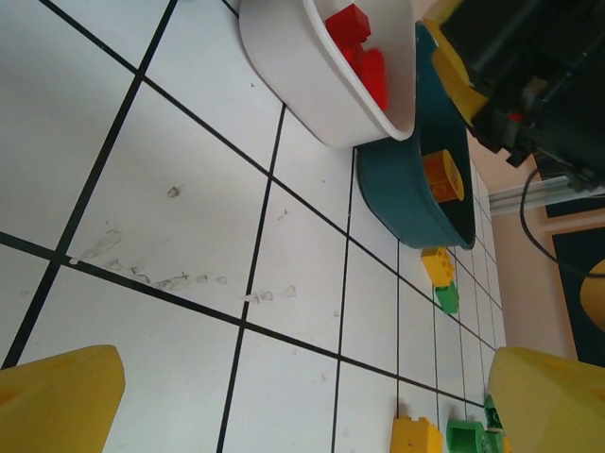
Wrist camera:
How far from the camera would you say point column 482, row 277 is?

It's about 26.8 inches away.

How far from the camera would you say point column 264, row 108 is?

It's about 10.3 inches away.

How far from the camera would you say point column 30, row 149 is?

It's about 5.6 inches away.

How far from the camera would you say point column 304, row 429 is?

It's about 9.1 inches away.

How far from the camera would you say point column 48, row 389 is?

It's about 2.7 inches away.

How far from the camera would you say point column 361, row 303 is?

It's about 12.5 inches away.

